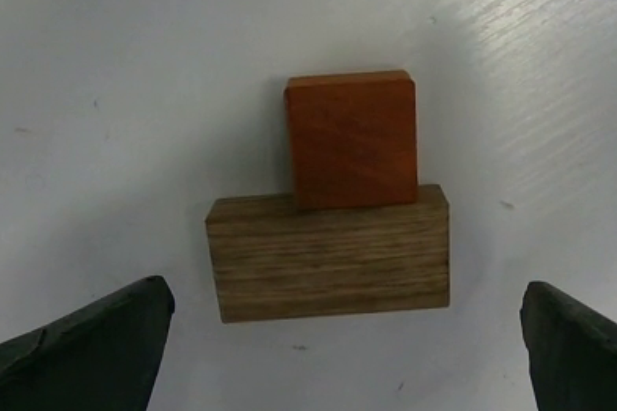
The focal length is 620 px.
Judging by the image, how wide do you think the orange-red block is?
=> About 0.029 meters.
